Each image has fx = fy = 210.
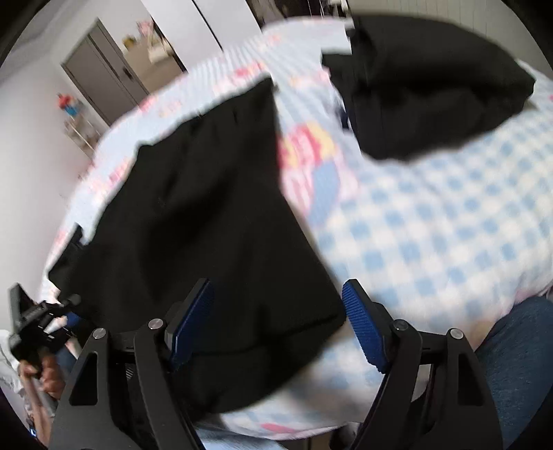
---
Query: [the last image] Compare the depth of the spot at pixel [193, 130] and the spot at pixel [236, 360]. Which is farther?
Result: The spot at pixel [193, 130]
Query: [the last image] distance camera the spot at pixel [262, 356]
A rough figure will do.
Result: Roughly 138 mm
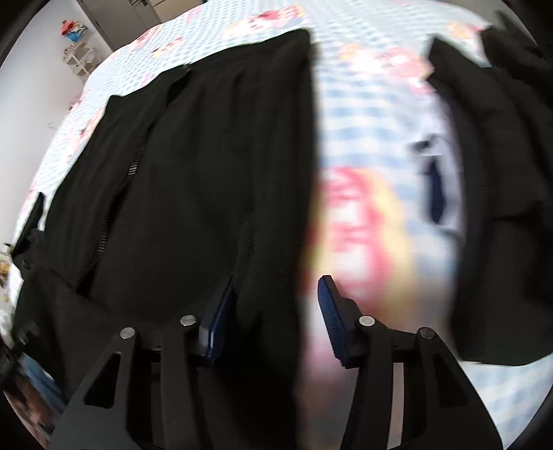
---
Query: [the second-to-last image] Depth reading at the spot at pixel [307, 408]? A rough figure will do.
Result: Roughly 108 mm
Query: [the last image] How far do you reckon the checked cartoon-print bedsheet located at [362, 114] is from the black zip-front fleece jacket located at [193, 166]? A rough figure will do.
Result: Roughly 154 mm
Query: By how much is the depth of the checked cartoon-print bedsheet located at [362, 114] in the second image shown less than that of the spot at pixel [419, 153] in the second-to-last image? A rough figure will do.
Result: 24 mm
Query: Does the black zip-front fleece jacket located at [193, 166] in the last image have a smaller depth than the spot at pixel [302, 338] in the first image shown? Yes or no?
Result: No
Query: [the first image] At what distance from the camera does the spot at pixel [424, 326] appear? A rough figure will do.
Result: Roughly 108 mm
